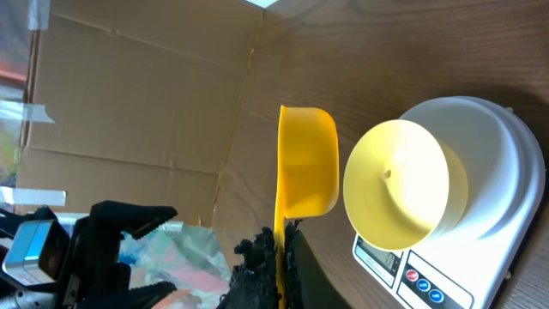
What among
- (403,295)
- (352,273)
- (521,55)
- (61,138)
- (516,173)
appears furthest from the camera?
(61,138)

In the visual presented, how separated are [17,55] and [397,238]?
3.266 feet

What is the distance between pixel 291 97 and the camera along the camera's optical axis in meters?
0.64

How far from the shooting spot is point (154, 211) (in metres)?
0.31

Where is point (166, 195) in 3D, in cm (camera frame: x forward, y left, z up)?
(98.0, 37.1, -14.9)

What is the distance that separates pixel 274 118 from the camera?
0.70 metres

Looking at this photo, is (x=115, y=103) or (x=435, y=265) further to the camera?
(x=115, y=103)

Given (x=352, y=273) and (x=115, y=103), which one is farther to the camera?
(x=115, y=103)

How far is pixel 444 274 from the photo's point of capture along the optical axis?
25.4 cm

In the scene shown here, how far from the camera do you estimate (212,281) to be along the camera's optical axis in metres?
1.14

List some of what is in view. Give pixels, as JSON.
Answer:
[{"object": "scoop", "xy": [305, 163]}]

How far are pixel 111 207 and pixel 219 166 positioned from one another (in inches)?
28.02

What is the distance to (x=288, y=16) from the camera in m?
0.74

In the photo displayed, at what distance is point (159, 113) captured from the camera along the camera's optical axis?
89.4 cm

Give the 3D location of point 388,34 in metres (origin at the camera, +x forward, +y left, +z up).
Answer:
(0.400, -0.168, 0.171)

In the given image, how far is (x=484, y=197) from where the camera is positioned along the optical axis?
221 millimetres

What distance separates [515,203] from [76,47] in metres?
0.99

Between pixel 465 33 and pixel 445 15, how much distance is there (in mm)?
41
